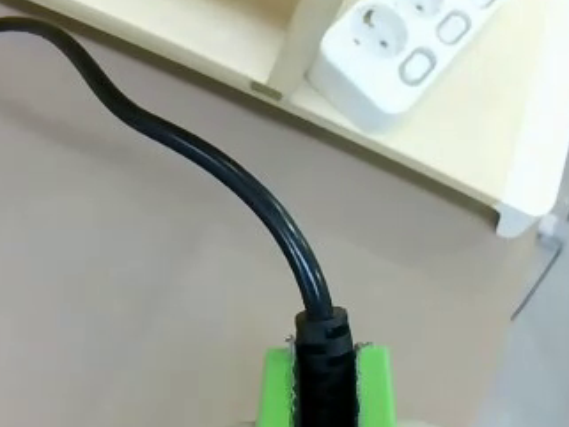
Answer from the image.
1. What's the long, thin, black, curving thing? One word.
cable
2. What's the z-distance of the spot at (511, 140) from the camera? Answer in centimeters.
42.8 cm
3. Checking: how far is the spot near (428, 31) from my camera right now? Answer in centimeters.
39.1 cm
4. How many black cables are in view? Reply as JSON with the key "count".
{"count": 1}
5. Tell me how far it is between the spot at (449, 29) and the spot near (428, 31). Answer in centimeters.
1.7 cm
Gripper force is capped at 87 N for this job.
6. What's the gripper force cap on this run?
The gripper force cap is 87 N.
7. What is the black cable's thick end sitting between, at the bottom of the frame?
two green gripper pads
